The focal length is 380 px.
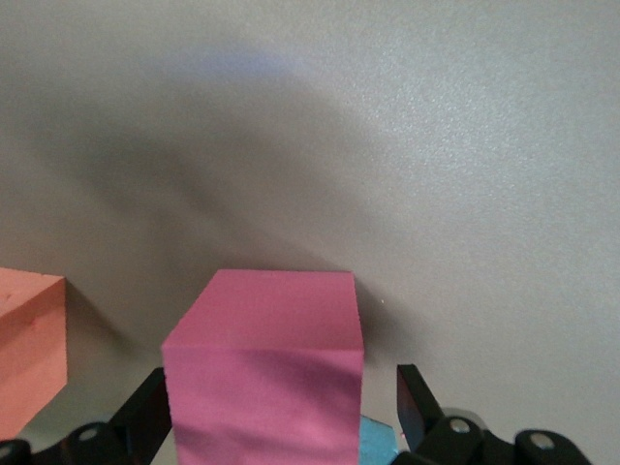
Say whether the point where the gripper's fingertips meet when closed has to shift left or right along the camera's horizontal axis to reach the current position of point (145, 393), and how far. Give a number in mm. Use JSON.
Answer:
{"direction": "left", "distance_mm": 45}

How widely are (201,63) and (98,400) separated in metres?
0.16

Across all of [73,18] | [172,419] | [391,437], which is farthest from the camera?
[391,437]

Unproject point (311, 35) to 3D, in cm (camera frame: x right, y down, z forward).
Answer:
(0.0, -7.1, 13.4)

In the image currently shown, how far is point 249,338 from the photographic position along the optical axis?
0.11 m

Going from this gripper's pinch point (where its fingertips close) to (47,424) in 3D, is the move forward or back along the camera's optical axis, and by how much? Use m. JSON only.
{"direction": "forward", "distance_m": 0.024}

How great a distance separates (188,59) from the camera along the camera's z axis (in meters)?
0.14

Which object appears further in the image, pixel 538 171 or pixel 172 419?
pixel 538 171

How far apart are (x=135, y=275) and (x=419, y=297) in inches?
4.86

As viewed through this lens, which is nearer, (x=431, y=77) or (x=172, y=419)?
(x=172, y=419)

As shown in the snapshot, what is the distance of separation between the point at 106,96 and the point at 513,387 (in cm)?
21.3

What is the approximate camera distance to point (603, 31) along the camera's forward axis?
13.0 centimetres

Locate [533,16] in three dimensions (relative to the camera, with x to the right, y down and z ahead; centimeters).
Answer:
(7.7, -7.6, 12.9)

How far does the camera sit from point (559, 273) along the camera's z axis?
0.16 meters

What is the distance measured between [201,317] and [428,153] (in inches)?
4.00

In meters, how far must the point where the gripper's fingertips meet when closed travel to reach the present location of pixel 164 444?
0.08

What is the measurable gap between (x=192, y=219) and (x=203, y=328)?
0.06m

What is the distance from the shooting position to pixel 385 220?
0.15 m

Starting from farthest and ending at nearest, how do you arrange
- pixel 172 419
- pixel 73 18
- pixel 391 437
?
pixel 391 437, pixel 73 18, pixel 172 419

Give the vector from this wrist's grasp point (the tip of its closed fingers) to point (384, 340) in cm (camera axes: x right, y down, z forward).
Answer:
(4.3, -1.2, 0.3)

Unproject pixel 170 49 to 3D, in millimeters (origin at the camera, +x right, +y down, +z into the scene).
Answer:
(-52, -67, 136)

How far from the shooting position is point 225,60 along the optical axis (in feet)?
0.45

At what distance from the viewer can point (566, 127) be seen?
0.457ft

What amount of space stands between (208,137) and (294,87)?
3.8 cm

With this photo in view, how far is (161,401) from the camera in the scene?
0.13 metres

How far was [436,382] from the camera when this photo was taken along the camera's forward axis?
17.2 cm

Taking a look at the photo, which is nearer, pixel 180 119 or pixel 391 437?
pixel 180 119
